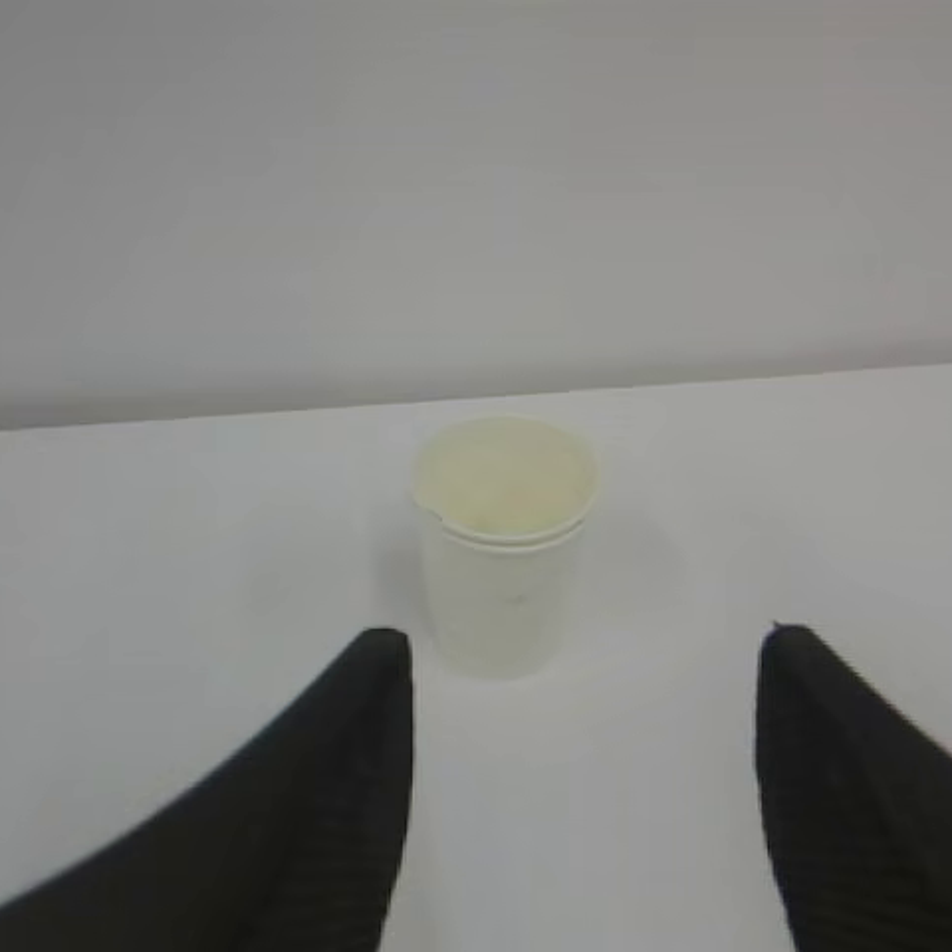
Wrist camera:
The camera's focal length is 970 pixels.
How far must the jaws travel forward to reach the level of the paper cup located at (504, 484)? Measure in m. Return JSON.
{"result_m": 0.261}
